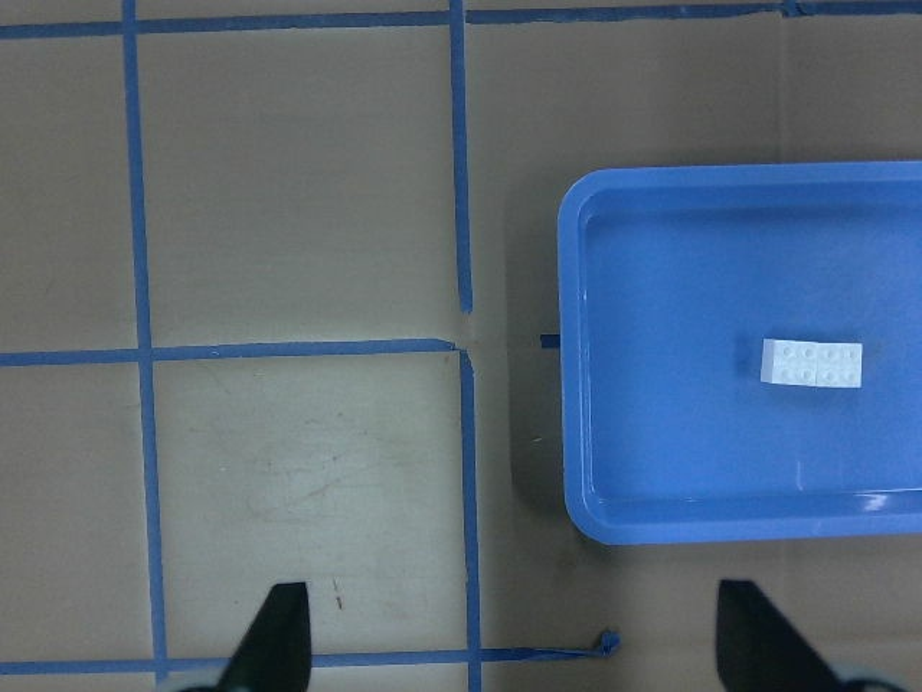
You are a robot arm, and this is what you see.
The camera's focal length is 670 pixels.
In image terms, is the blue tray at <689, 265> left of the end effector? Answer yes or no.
No.
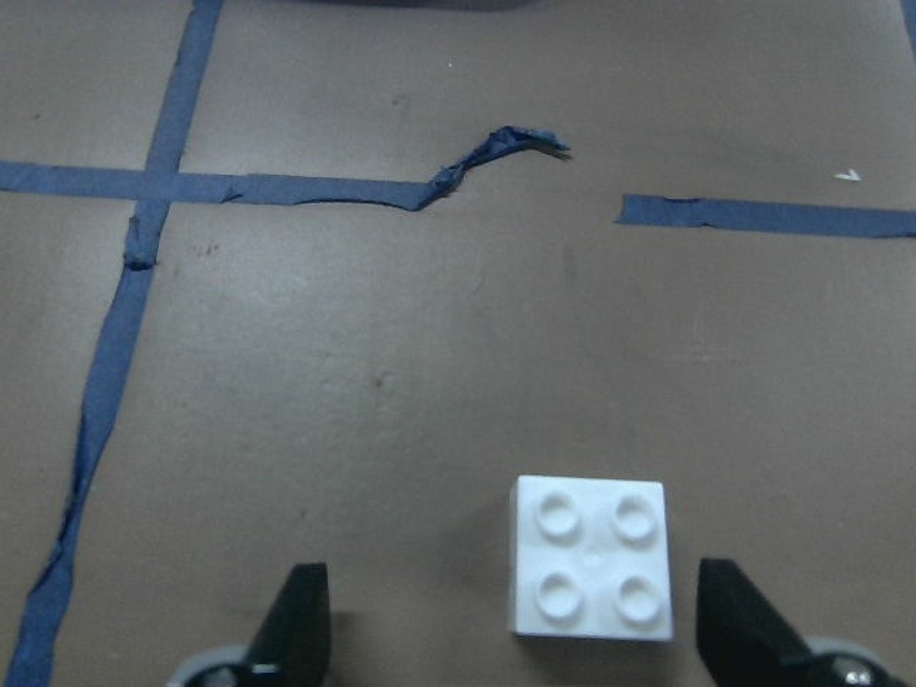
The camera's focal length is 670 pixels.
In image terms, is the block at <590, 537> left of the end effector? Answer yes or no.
No.
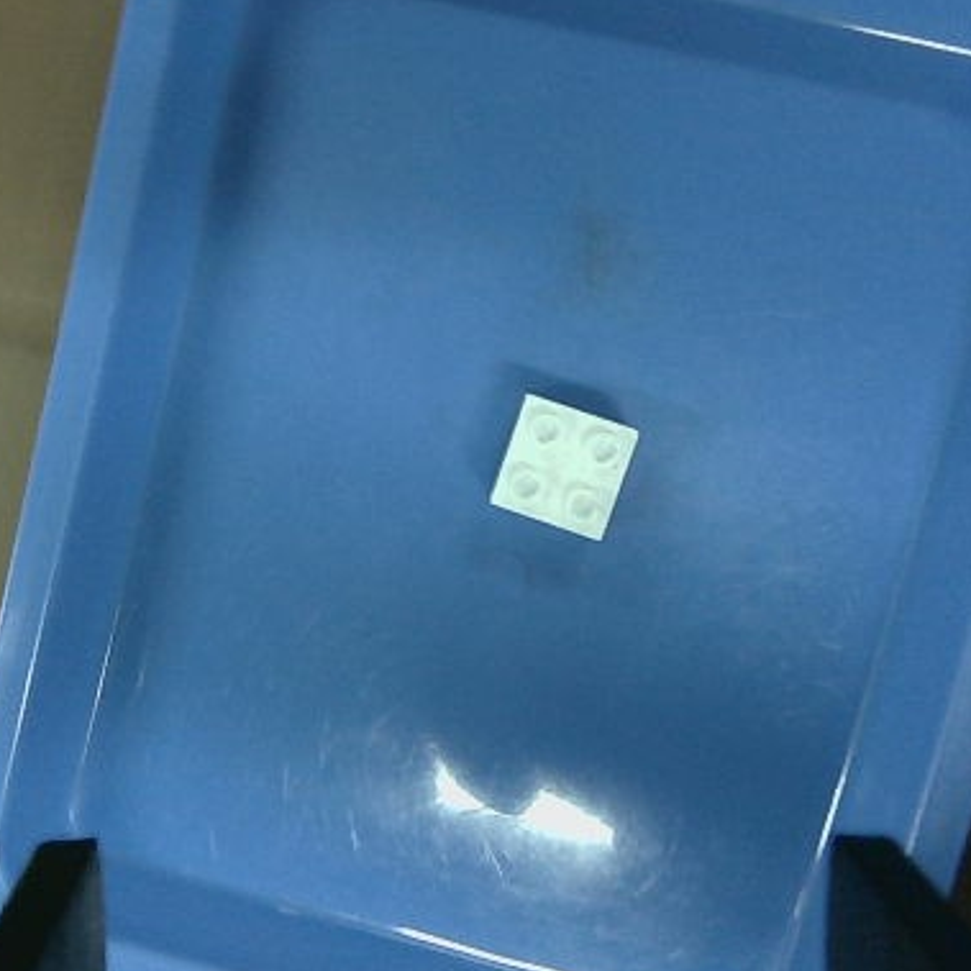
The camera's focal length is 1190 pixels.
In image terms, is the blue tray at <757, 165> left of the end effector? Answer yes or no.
No.
